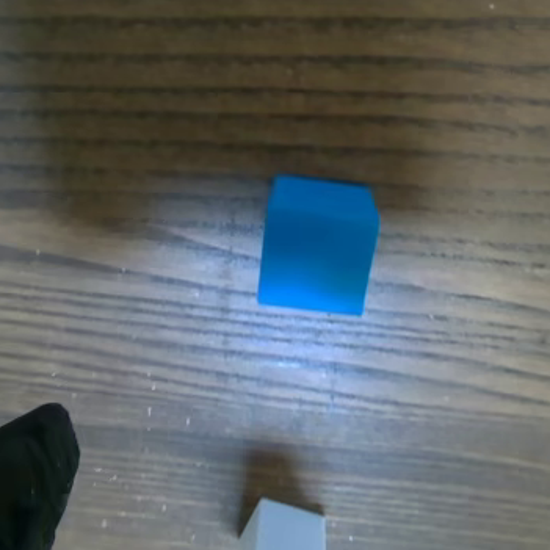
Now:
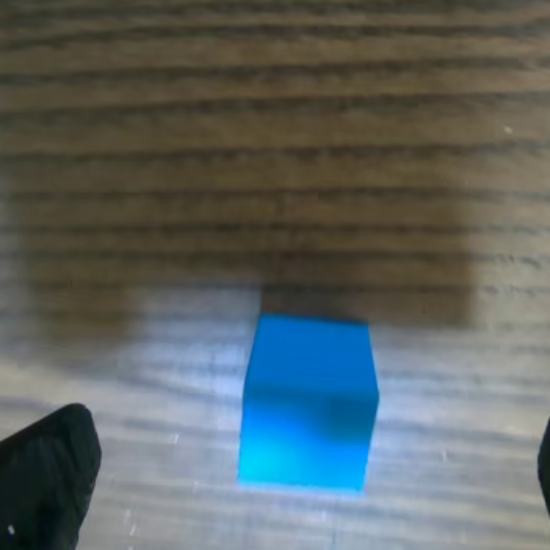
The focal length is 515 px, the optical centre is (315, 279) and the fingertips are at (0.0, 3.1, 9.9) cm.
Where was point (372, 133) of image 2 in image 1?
[378, 6]
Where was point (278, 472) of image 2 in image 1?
[293, 292]
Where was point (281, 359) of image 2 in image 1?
[298, 199]
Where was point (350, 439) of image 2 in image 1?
[352, 264]
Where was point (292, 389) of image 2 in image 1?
[307, 215]
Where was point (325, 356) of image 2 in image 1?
[333, 200]
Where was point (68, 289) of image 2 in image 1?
[108, 148]
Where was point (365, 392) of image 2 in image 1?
[368, 222]
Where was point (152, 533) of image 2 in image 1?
[171, 388]
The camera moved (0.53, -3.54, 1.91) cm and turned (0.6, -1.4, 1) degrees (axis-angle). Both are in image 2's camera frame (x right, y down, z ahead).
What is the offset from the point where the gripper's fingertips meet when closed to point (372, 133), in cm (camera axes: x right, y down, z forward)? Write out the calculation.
In image 1: (378, 6)
Lens distortion: small
Corrected for the turn = (378, 6) rotated by (-0.6, 1.4, -1) degrees = (386, 11)
Shift in y = 11 − 133 = -122 px
Pixels from centre = 11 − 279 = -268 px
Depth = (focal length × move down − pixels from centre × move ahead) ÷ shift = (515 × (-3.54) − (-268) × 1.91) ÷ (-122) = (-1823.1 − (-511.88)) ÷ (-122) = -1311.22 ÷ (-122) = 10.7 cm
Right of the camera = (x − centre x) × depth ÷ focal length = (372 − 315) × 10.7 ÷ 515 = 1.2 cm
Down from the camera = (y − centre y) × depth ÷ focal length = (133 − 279) × 10.7 ÷ 515 = -3.0 cm
From the fingertips = (right, down, depth) − fingertips = (1.2, -3.0, 10.7) − (0.0, 3.1, 9.9) = (1.2, -6.1, 0.8) cm
Between the fingers? no
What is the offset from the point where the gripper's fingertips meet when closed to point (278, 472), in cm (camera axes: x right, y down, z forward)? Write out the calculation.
In image 1: (293, 292)
Lens distortion: small
Corrected for the turn = (293, 292) rotated by (-0.6, 1.4, -1) degrees = (306, 298)
Shift in y = 298 − 472 = -174 px
Pixels from centre = 298 − 279 = 19 px
Depth = (focal length × move down − pixels from centre × move ahead) ÷ shift = (515 × (-3.54) − 19 × 1.91) ÷ (-174) = (-1823.1 − 36.29) ÷ (-174) = -1859.39 ÷ (-174) = 10.7 cm
Right of the camera = (x − centre x) × depth ÷ focal length = (278 − 315) × 10.7 ÷ 515 = -0.8 cm
Down from the camera = (y − centre y) × depth ÷ focal length = (472 − 279) × 10.7 ÷ 515 = 4.0 cm
From the fingertips = (right, down, depth) − fingertips = (-0.8, 4.0, 10.7) − (0.0, 3.1, 9.9) = (-0.8, 0.9, 0.8) cm
Between the fingers? maybe
